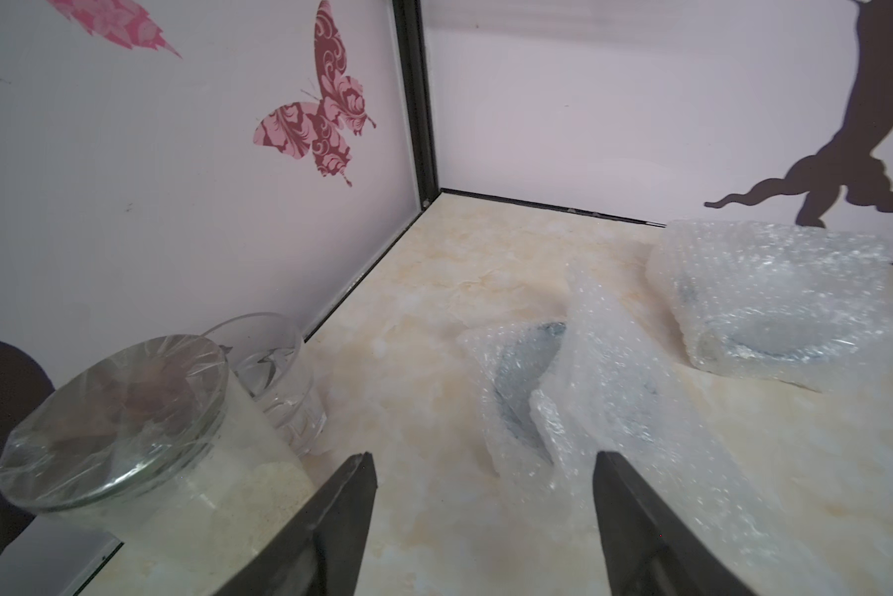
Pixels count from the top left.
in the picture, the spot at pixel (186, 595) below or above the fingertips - below
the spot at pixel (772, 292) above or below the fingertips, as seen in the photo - above
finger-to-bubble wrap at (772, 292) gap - 30.2 cm
